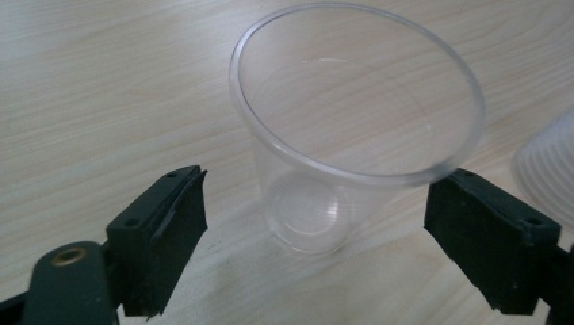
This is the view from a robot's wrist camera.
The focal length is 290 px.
Prompt: Which is nearer to us in this shot, the table at <102, 81> or the point at <252, 215>?
Response: the point at <252, 215>

Prompt: Estimate how far from the lens the point at <178, 260> is. Use mm.
Response: 80 millimeters

Prompt: Identify the one closer to the camera: the point at <493, 186> or the point at <241, 239>.
Response: the point at <493, 186>

Prompt: what depth is the point at <333, 142> at
Use mm.
Response: 186 millimeters

Prompt: The point at <567, 167> is how far from the camera (mm)?
Response: 153 millimeters

Prompt: what's the real distance the table at <102, 81> to the point at <241, 239>
Use mm.
Response: 144 millimeters

Prompt: I need the actual distance from the point at <178, 260> to the point at <333, 142>, not the on-screen one. Use mm.
Response: 128 millimeters

Prompt: Please give distance of the point at <252, 215> from the point at <567, 167>. Use mm.
Response: 168 millimeters

